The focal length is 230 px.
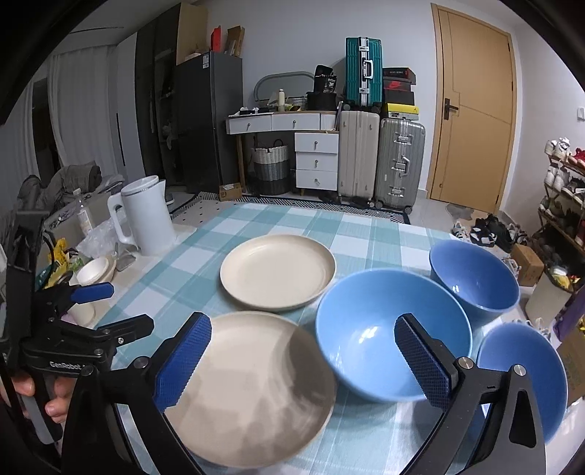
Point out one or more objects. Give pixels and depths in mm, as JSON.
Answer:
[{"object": "large bowl", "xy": [365, 335], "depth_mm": 295}, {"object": "white kettle", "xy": [146, 216], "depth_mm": 588}]

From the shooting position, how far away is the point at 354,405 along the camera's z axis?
21.9cm

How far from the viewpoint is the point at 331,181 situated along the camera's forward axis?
6.311 feet

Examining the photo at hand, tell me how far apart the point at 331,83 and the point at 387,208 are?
1.207 metres

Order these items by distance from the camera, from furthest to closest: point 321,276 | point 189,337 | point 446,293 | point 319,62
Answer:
point 319,62, point 321,276, point 446,293, point 189,337

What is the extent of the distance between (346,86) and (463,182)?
65.79 inches

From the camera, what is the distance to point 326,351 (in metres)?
0.198

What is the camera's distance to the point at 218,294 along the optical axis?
383 mm

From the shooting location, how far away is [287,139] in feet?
7.021

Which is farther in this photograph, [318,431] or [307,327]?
[307,327]

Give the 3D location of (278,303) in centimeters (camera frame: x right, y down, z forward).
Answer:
(-3.9, 8.5, 35.7)

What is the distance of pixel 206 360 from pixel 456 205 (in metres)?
2.702

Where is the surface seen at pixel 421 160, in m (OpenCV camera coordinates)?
(0.977, -0.747, 1.548)

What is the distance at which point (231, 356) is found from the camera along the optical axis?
266 mm

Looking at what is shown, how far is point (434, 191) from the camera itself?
219.1 cm

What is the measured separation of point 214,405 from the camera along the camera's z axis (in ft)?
0.655

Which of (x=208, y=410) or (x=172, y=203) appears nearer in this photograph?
(x=208, y=410)

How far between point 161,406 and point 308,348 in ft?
0.791
